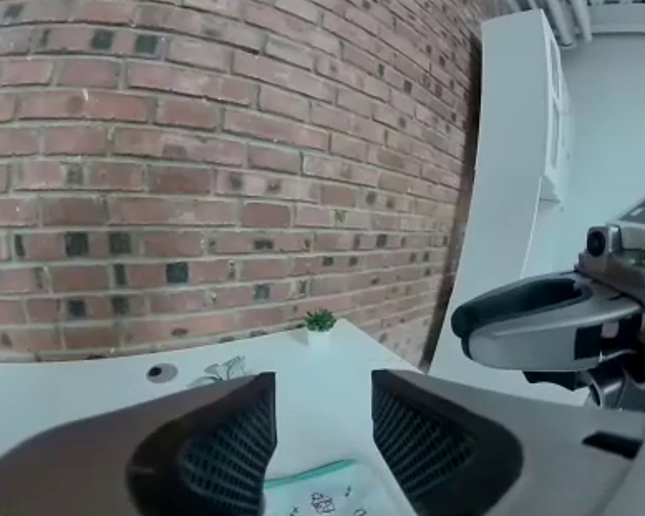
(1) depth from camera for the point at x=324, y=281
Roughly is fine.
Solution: Estimated at 0.66 m.
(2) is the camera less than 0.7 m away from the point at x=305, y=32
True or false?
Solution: True.
